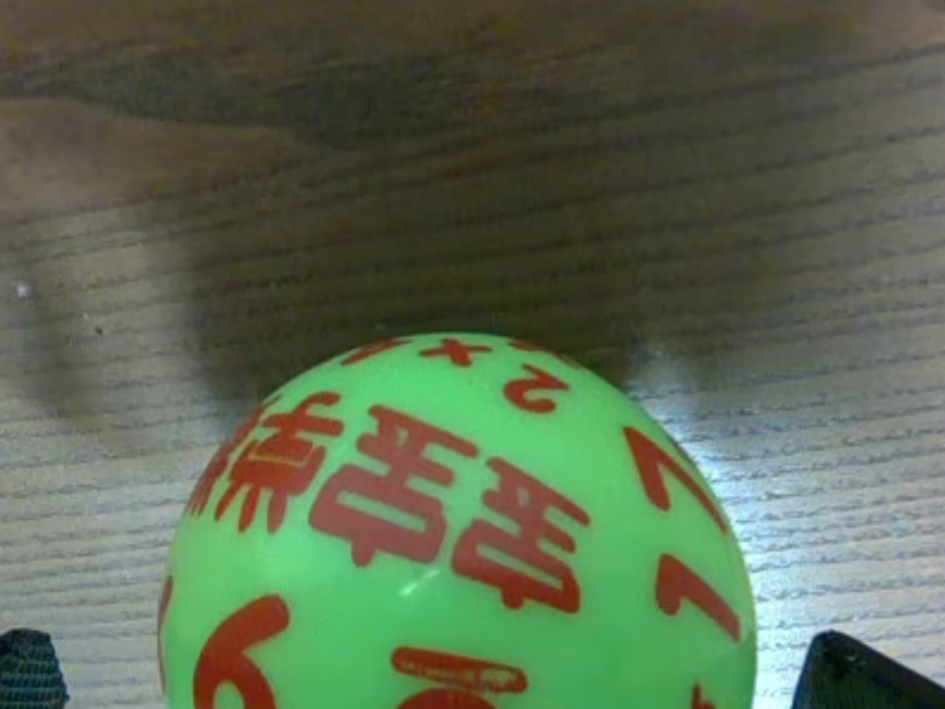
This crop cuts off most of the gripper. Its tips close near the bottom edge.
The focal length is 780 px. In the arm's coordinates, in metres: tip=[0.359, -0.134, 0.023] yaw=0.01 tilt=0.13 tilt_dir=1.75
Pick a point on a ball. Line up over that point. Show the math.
Ball: pixel (459, 636)
Spot straight below the gripper: (413, 540)
Offset right in the image ≈ 0.004 m
Offset up in the image ≈ 0.025 m (measured parallel to the ground, though from here the point appears below the landing spot)
Image right, in the arm's axes = (cos(yaw), sin(yaw)) = (cos(0.01), sin(0.01)) = (1.000, 0.010)
Image up, in the arm's axes = (-sin(yaw), cos(yaw)) = (-0.010, 1.000)
Move = offset right × image right + offset up × image up = 0.004 × (1.000, 0.010) + 0.025 × (-0.010, 1.000) = (0.004, 0.025) m
Target = tip + move = (0.359, -0.134) + (0.004, 0.025) = (0.363, -0.109) m
Length of the move = √(0.004² + 0.025²) = 0.025 m
Lined up before the move (within 0.02 m)? 0.025 ≥ 0.02, so no
